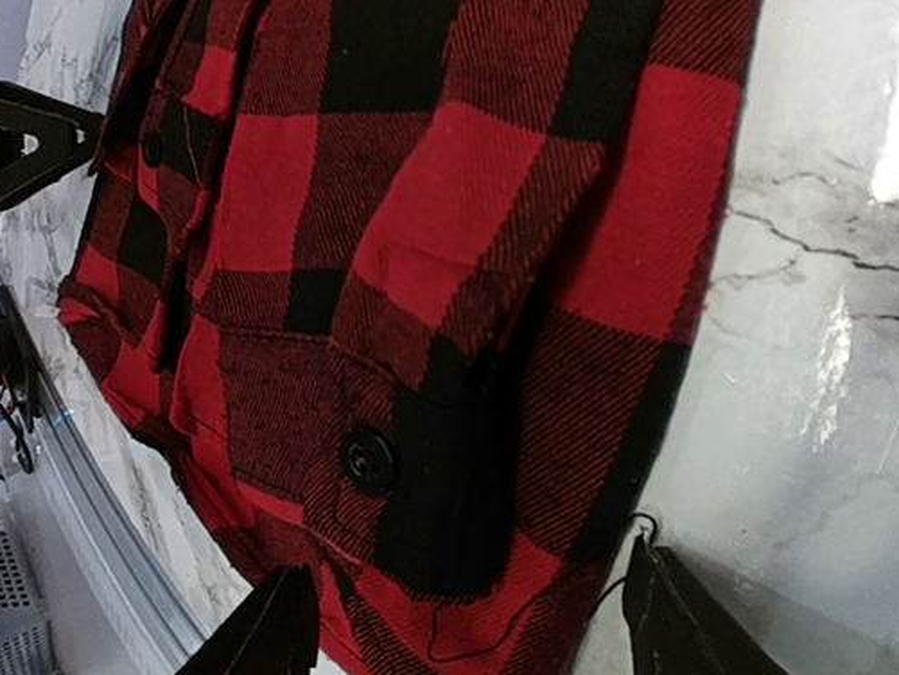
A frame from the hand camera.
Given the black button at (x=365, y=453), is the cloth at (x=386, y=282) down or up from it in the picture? up
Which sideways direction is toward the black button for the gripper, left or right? left
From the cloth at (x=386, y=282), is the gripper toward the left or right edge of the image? right
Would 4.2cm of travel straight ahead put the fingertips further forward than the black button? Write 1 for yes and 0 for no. 1
